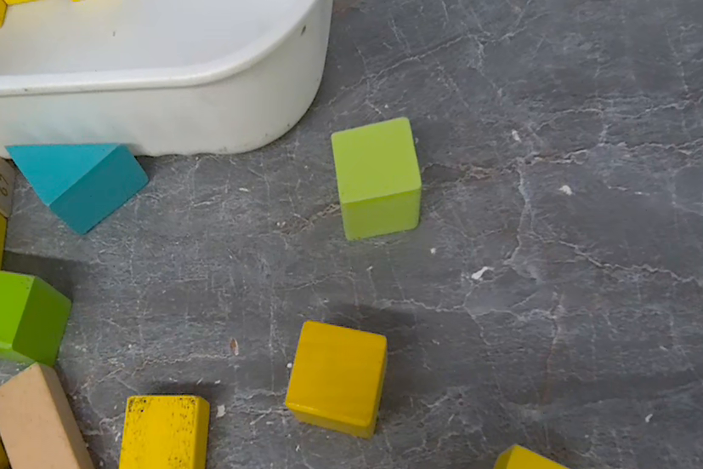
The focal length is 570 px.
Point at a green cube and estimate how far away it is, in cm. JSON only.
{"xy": [379, 170], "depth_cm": 21.4}
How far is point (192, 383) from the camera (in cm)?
23.5
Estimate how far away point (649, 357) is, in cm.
20.5
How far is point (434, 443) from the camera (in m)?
0.210
